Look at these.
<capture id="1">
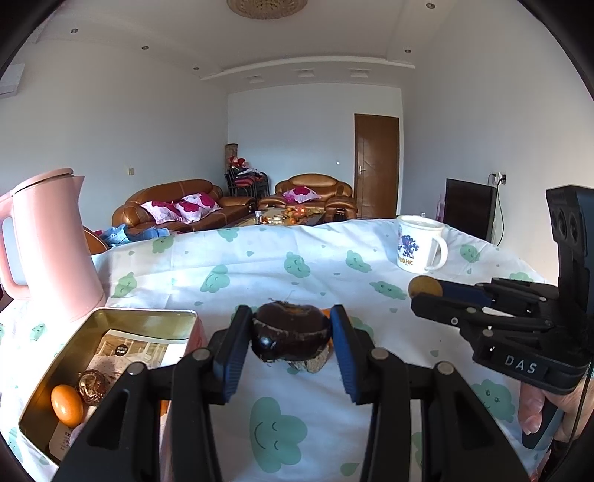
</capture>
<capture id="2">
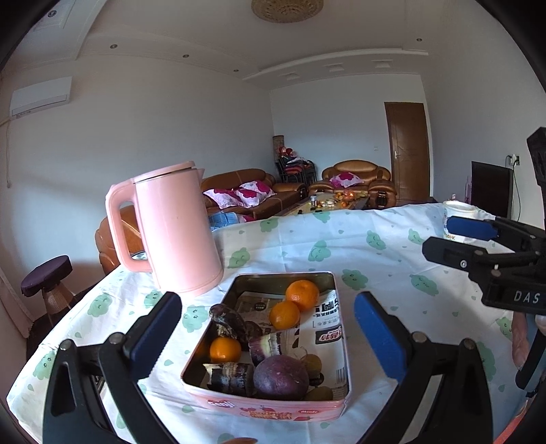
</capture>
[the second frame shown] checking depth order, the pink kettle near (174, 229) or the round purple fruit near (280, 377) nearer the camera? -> the round purple fruit
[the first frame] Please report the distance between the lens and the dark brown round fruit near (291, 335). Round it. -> 0.1 m
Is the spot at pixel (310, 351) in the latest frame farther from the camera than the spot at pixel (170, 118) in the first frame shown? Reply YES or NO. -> NO
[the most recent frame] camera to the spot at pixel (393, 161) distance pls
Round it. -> 3.5 m
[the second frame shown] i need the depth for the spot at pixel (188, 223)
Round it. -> 0.3 m
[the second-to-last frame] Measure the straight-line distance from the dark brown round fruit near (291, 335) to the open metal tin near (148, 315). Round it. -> 0.2 m
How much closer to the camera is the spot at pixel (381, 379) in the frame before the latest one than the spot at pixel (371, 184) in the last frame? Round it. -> 3.1 m
